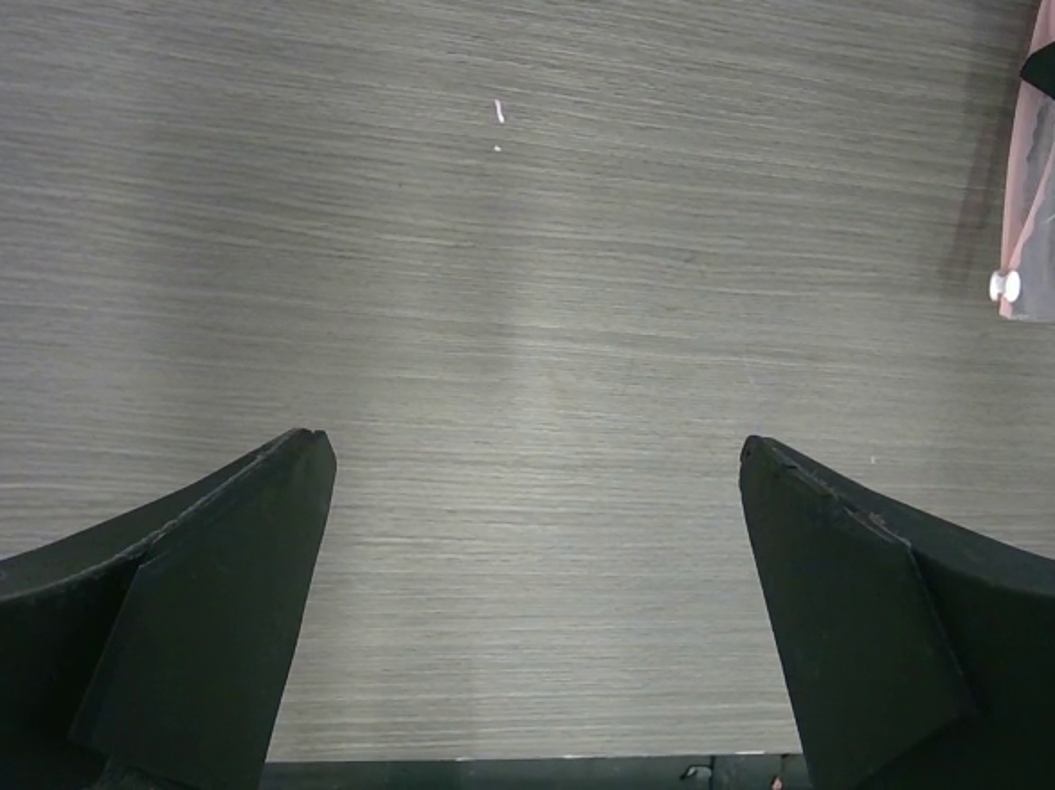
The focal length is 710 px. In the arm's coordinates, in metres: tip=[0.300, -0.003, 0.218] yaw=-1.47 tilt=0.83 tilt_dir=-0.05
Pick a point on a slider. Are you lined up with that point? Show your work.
Slider: at (1005, 285)
Where the gripper would land if lowered straight down: (469, 377)
Error right in the image ≈ 0.266 m
Error up in the image ≈ 0.044 m
Image right, in the arm's axes = (cos(yaw), sin(yaw)) = (cos(-1.47), sin(-1.47)) = (0.101, -0.995)
Image up, in the arm's axes = (-sin(yaw), cos(yaw)) = (0.995, 0.101)
Move = error right × image right + error up × image up = 0.266 × (0.101, -0.995) + 0.044 × (0.995, 0.101) = (0.071, -0.260) m
New position = tip + move = (0.300, -0.003) + (0.071, -0.260) = (0.371, -0.263) m
Distance to move = √(0.071² + (-0.260)²) = 0.270 m
Lined up (within 0.02 m)? 0.270 ≥ 0.02, so no
